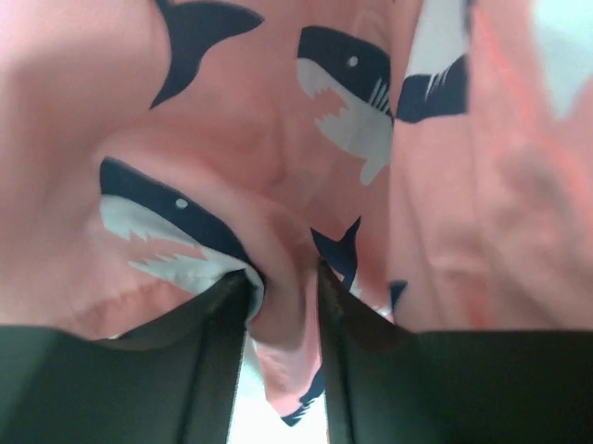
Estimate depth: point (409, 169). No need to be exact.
6 inches
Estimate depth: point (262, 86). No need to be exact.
5 inches
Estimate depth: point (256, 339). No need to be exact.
6 inches
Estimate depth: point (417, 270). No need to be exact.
6 inches
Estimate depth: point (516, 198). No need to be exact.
6 inches
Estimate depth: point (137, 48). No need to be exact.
4 inches
